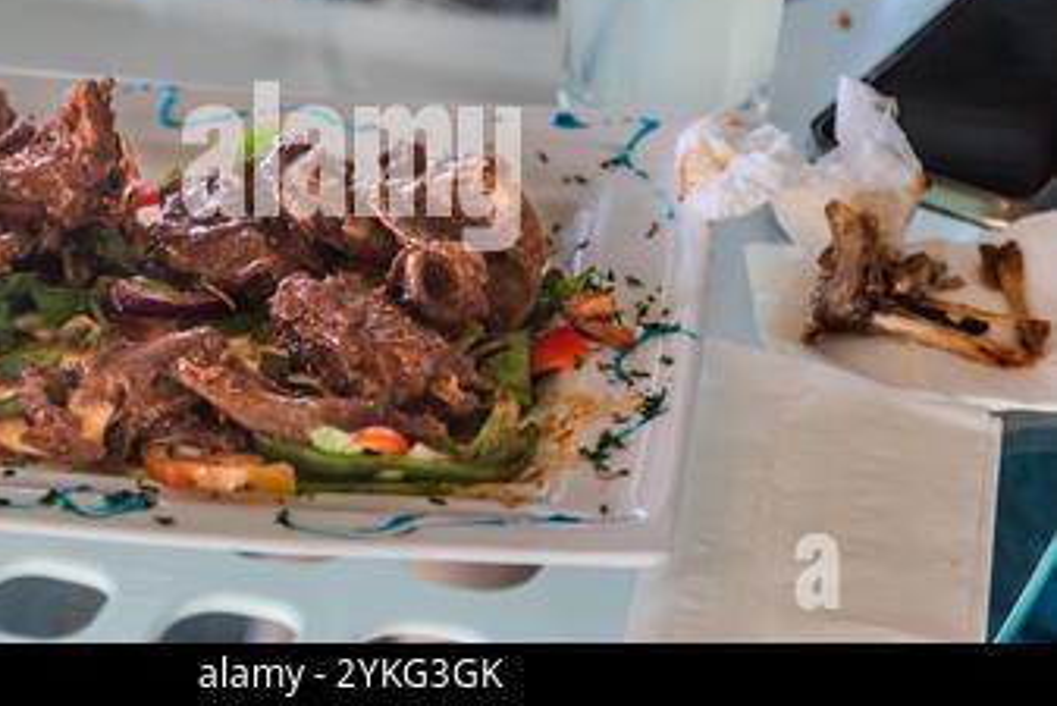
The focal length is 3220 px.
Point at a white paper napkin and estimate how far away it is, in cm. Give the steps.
Pixel: (826, 500)
Opposite edges: (679, 525), (995, 497)
Size in the image = √((995 - 679)² + (525 - 497)²) = 317 px
Actual size ≈ 9.0 cm
Depth = focal length × actual size / size in the image = 3220 × 9.0 / 317 = 91.4 cm
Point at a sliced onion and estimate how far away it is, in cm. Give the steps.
Pixel: (161, 299)
Opposite edges: (108, 293), (227, 312)
Size in the image = √((227 - 108)² + (312 - 293)²) = 121 px
Actual size ≈ 3.5 cm
Depth = focal length × actual size / size in the image = 3220 × 3.5 / 121 = 93.1 cm
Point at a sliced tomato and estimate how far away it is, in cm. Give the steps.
Pixel: (221, 472)
Opposite edges: (145, 465), (296, 481)
Size in the image = √((296 - 145)² + (481 - 465)²) = 152 px
Actual size ≈ 4.2 cm
Depth = focal length × actual size / size in the image = 3220 × 4.2 / 152 = 89.0 cm
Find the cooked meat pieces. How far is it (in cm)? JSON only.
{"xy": [10, 192], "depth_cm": 95.3}
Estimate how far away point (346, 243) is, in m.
0.946
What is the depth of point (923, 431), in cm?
93.2
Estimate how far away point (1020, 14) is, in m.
1.087
